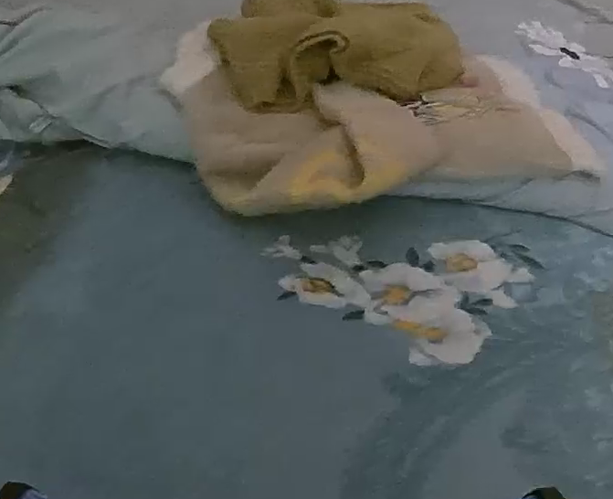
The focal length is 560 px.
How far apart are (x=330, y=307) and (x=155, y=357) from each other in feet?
0.43

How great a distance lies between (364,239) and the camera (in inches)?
18.71

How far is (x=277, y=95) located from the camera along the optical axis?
0.51 metres

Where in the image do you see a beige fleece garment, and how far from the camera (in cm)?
(358, 137), 45.4 cm

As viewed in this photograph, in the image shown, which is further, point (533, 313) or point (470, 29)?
point (470, 29)

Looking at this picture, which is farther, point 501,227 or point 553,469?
point 501,227

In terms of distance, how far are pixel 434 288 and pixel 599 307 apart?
6.17 inches

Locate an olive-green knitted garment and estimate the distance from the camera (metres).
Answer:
(335,46), 0.506 metres

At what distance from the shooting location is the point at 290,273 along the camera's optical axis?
438mm

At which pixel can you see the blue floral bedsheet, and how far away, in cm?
(194, 393), 34.8 cm

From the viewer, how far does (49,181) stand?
492mm

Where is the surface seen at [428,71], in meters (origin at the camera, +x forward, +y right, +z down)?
(0.580, 0.133, -0.194)

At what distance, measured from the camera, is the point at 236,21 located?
53.7 centimetres

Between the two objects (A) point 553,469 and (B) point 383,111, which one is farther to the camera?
(B) point 383,111

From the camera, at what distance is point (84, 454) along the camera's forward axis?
0.30 meters

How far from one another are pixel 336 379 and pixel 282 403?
4.1 centimetres

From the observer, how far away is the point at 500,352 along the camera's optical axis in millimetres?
398

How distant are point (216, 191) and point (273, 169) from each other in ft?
0.17

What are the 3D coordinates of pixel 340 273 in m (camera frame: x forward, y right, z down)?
(0.444, 0.027, 0.019)

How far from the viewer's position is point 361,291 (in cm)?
43.1
